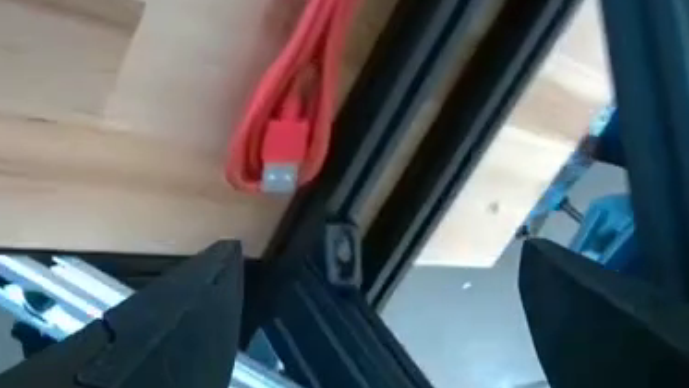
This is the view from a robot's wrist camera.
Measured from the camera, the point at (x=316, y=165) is 223 mm away.
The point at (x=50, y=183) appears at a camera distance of 190 mm.
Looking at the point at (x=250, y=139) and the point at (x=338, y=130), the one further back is the point at (x=338, y=130).
